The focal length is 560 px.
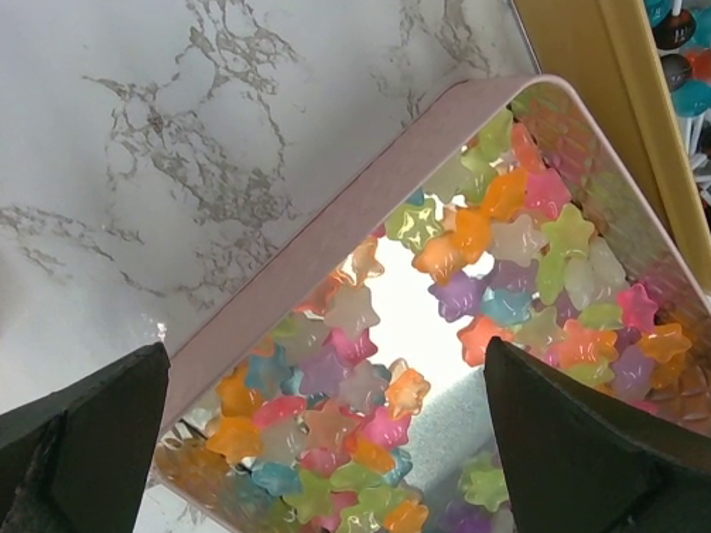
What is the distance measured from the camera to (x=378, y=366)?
21.9cm

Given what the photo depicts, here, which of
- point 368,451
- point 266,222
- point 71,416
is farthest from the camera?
point 368,451

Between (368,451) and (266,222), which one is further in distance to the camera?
(368,451)

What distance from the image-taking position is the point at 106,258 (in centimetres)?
19.0

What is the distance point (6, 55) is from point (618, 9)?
0.599 ft

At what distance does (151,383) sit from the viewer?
133 mm

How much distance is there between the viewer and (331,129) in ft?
0.66

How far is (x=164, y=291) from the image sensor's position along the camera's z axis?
0.20m

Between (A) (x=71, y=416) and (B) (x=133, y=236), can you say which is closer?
(A) (x=71, y=416)

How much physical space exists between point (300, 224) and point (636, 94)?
0.384 feet

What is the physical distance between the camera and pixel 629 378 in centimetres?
24.4

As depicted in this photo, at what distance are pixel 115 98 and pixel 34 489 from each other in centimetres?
13.6

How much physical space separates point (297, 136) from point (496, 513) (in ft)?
0.62

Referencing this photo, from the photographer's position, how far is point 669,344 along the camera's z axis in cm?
23.9

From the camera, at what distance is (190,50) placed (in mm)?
181

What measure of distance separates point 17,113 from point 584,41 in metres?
0.18

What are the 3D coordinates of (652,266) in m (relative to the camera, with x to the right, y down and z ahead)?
(0.112, 0.000, 0.214)

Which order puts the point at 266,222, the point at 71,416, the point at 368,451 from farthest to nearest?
the point at 368,451, the point at 266,222, the point at 71,416

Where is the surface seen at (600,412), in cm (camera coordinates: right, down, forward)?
(4.2, 2.5, 9.5)

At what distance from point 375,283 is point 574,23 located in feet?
0.36

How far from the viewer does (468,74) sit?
208 mm

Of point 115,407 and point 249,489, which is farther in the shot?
point 249,489

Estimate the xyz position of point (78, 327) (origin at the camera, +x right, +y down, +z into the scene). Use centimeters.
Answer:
(-10.0, 2.2, 19.3)
